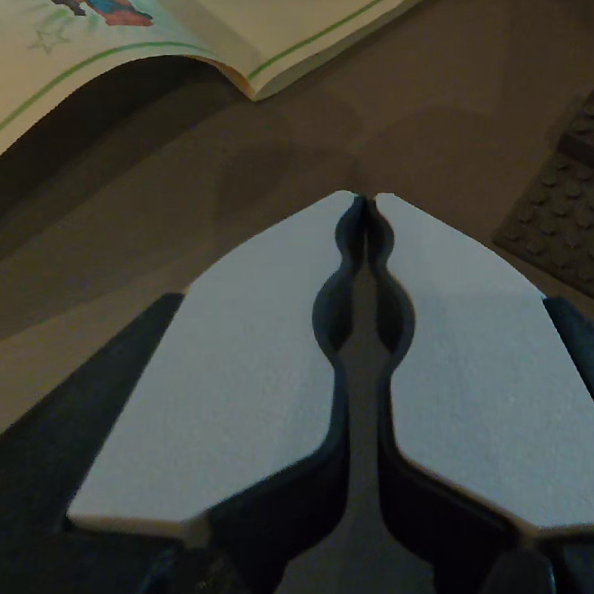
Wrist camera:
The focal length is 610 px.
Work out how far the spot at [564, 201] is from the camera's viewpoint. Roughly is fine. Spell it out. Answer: Eighteen centimetres
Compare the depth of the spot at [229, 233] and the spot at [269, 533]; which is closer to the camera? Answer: The spot at [269, 533]
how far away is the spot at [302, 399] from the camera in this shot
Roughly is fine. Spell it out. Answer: Eight centimetres
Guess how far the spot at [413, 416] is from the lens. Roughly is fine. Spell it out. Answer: Eight centimetres
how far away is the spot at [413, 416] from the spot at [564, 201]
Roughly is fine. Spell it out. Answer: Thirteen centimetres
